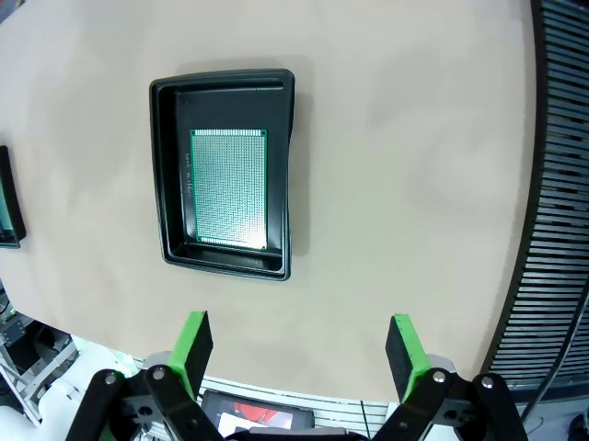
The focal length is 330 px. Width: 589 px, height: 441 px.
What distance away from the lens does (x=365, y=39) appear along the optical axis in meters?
0.240

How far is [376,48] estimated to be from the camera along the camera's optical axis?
241mm

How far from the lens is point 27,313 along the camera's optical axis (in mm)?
546

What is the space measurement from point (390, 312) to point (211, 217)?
0.695 ft

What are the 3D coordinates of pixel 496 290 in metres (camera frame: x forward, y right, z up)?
(0.289, 0.207, -0.062)

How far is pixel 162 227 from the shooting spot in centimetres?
31.8

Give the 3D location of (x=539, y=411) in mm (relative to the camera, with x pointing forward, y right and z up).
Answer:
(273, 299, -220)

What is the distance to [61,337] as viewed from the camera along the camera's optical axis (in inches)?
82.36

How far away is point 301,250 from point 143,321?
0.268 m

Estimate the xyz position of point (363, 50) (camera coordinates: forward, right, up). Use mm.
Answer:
(245, 58, 152)

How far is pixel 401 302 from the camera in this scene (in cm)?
31.9

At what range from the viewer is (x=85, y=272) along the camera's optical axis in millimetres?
425

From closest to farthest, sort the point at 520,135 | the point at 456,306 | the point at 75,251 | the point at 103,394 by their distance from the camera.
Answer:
1. the point at 103,394
2. the point at 520,135
3. the point at 456,306
4. the point at 75,251

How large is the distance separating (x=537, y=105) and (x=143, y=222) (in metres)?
0.429

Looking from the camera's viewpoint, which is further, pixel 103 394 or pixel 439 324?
pixel 439 324

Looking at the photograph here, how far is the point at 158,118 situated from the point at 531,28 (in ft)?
1.167

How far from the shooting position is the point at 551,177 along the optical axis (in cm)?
21.9

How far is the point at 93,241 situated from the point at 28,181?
173 millimetres

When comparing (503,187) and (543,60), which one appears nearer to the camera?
(543,60)

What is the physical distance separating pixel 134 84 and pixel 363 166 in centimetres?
25.4

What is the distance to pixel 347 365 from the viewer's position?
1.197 feet

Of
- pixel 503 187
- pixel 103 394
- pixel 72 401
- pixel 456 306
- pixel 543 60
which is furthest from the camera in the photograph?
pixel 72 401

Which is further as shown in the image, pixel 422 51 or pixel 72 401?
pixel 72 401
